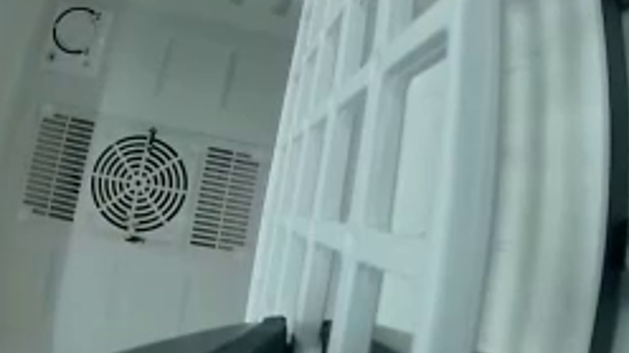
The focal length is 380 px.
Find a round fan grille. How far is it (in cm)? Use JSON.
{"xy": [140, 181], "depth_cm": 31.7}
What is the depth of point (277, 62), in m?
0.363
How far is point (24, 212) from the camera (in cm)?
28.8
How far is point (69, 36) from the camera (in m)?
0.319
